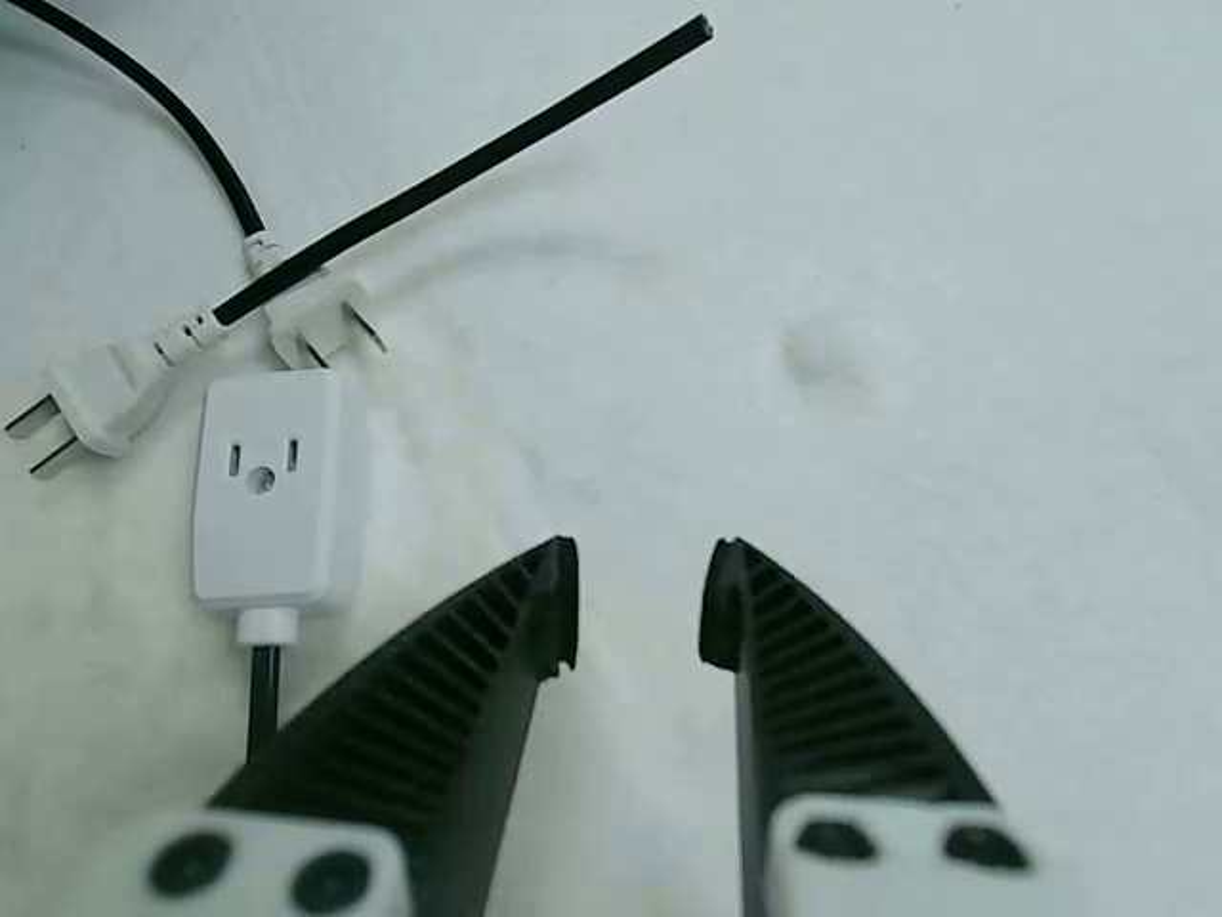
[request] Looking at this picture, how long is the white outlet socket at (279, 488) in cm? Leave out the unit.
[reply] 4.8
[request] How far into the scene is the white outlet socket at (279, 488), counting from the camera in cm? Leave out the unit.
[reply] 17.0
